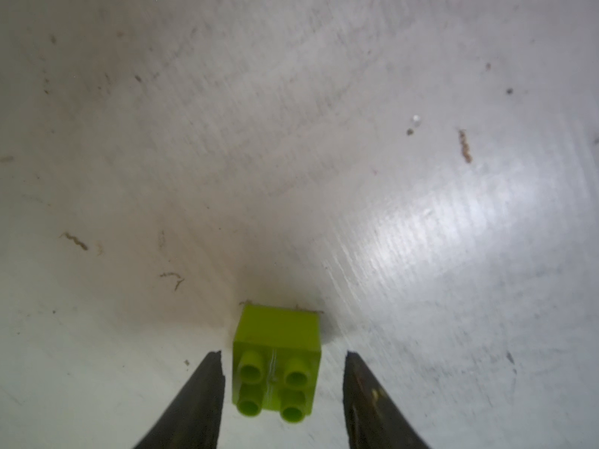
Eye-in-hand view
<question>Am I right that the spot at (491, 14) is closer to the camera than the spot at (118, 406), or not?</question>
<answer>Yes.</answer>
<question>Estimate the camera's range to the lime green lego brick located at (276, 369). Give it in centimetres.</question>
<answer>8.7 cm.</answer>
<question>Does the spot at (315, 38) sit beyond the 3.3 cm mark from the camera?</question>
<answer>Yes.</answer>
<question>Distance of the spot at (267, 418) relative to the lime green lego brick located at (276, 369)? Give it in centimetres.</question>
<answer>6.3 cm.</answer>
